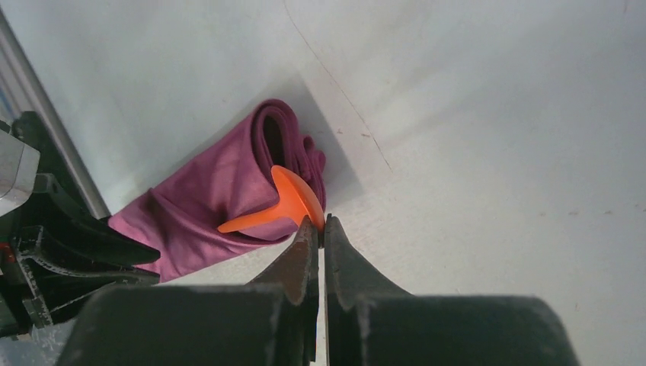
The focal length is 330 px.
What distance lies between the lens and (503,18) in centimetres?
17.8

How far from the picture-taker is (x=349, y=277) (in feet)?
0.266

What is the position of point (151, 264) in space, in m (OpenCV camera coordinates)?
(-0.168, 0.078, 0.315)

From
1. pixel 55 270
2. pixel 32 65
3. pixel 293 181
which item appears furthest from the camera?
pixel 32 65

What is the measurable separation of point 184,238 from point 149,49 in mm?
173

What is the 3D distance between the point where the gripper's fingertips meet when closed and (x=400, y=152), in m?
0.093

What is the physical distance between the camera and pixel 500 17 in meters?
0.178

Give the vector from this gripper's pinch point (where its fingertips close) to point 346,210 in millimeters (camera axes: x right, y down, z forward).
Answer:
(17, 4, 94)

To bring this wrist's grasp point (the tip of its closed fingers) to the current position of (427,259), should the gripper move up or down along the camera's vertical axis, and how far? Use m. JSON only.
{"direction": "down", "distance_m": 0.036}

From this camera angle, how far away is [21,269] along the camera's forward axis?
207mm

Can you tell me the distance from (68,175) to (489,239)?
44.3 centimetres

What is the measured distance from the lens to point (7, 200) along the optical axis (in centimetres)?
17.3

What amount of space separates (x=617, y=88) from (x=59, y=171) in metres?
0.511

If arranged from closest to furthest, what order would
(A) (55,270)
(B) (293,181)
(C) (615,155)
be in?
(B) (293,181) < (C) (615,155) < (A) (55,270)

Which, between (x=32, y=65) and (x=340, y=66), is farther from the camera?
(x=32, y=65)

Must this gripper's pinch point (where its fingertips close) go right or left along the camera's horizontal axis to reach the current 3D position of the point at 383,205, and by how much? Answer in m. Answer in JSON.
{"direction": "right", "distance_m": 0.042}

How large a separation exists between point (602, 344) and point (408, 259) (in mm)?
119

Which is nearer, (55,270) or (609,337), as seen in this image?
(609,337)

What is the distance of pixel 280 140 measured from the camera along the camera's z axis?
23.1cm

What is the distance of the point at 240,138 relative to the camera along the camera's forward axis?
0.246 metres

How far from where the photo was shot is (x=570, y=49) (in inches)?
6.64

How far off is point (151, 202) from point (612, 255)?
34.4 cm

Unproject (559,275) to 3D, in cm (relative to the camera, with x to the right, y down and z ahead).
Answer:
(13.9, 5.5, 19.3)

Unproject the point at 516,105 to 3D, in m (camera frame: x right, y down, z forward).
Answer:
(0.107, -0.044, 0.184)

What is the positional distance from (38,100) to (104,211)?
156mm

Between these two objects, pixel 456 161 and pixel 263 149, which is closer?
pixel 456 161

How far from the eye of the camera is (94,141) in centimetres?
35.8
